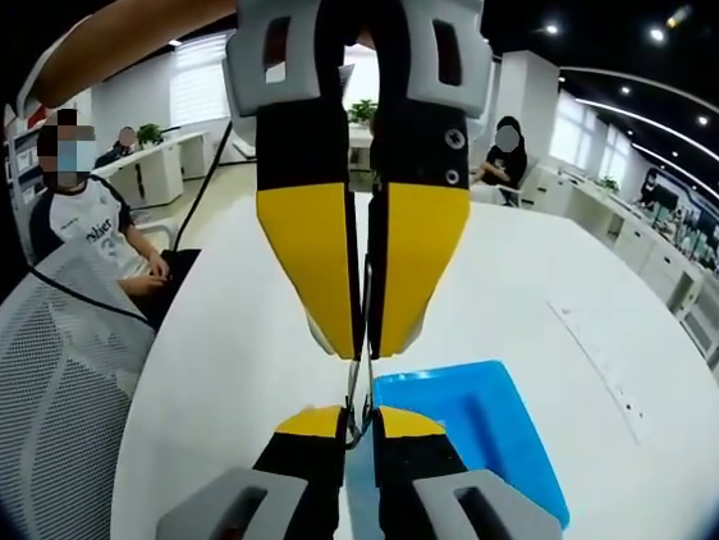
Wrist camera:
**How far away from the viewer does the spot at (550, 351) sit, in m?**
0.283m

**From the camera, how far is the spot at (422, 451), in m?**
0.068m

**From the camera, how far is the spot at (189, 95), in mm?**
3149mm

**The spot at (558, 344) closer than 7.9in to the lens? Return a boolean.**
false

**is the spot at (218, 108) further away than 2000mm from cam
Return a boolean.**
true

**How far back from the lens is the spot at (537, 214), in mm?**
782mm

